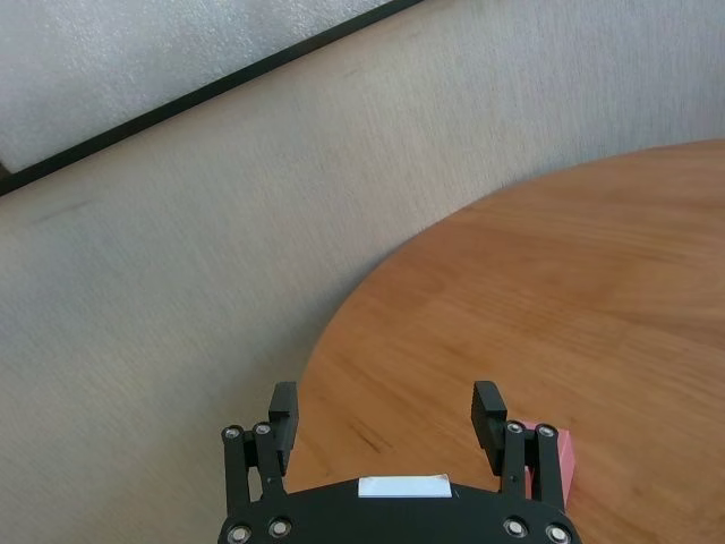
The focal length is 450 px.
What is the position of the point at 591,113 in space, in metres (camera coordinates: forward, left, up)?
(0.588, -0.313, 0.217)

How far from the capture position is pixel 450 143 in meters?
0.531

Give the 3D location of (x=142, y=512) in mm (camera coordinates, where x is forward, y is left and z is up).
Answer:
(565, 276, -303)

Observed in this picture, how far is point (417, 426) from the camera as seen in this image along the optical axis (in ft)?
1.046

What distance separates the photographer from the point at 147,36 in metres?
0.373

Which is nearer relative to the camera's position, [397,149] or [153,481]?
[397,149]

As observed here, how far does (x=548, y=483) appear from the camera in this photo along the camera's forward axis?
0.399 feet

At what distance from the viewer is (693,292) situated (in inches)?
12.72

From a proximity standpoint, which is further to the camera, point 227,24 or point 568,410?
point 227,24

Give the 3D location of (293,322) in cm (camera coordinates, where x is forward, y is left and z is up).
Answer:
(54.5, 7.7, -5.6)

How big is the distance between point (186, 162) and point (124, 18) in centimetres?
12.6

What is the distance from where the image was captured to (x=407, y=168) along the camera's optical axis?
523 mm

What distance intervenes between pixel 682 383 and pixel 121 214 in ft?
1.553

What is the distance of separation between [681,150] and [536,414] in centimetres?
38.4

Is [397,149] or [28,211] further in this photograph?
[397,149]

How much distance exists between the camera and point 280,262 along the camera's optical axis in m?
0.510

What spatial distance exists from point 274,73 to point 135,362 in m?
0.341

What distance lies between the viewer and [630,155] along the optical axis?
20.39 inches

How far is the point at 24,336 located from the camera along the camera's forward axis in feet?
1.429

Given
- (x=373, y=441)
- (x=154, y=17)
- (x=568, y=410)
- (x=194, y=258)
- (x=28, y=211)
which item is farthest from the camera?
(x=194, y=258)

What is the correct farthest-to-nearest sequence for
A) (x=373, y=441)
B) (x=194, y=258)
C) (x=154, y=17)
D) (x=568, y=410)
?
(x=194, y=258)
(x=154, y=17)
(x=373, y=441)
(x=568, y=410)

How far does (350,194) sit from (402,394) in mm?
250

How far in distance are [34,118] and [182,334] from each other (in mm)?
249
